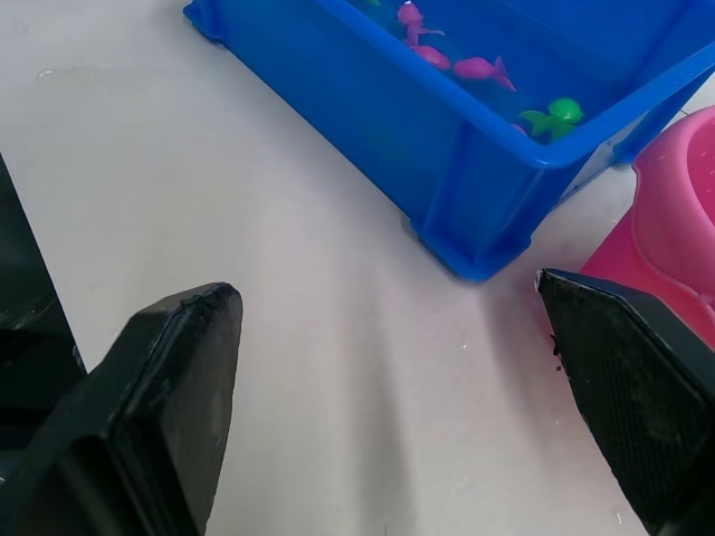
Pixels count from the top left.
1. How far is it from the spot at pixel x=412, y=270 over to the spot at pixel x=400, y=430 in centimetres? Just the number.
7.9
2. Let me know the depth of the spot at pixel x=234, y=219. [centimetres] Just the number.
23.4
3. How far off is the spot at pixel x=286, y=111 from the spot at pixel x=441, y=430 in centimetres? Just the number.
21.1
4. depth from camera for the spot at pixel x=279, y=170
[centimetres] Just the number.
25.5
